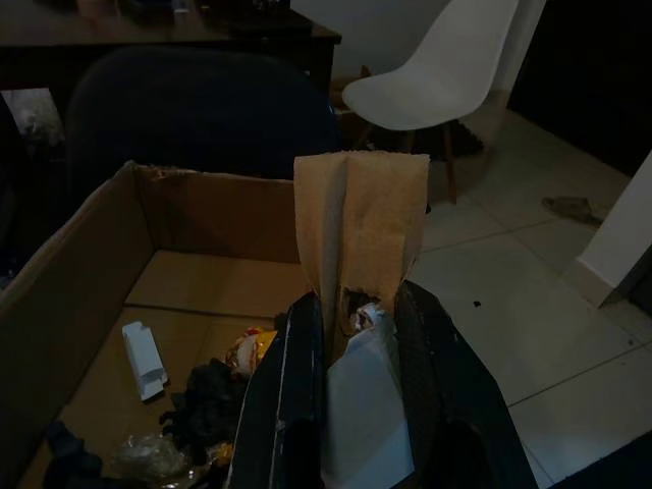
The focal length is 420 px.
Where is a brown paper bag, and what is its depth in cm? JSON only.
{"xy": [361, 199], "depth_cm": 10.4}
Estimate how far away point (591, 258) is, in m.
1.24
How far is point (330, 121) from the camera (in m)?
0.64
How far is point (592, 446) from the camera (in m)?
0.91
